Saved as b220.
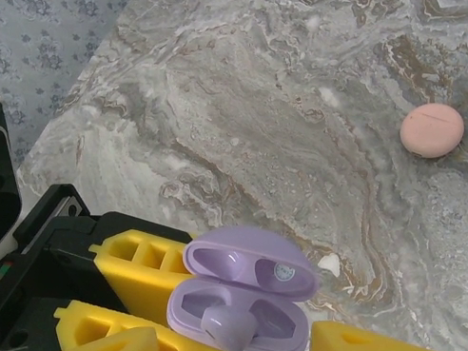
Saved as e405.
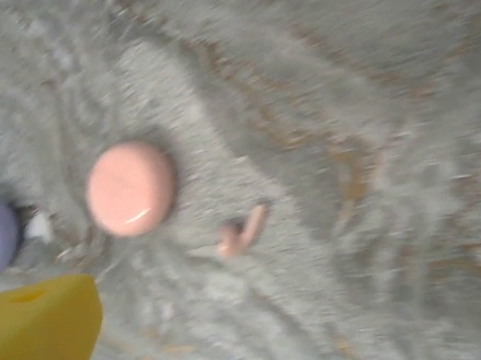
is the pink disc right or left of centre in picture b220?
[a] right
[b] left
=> [a]
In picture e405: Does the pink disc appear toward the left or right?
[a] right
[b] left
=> [b]
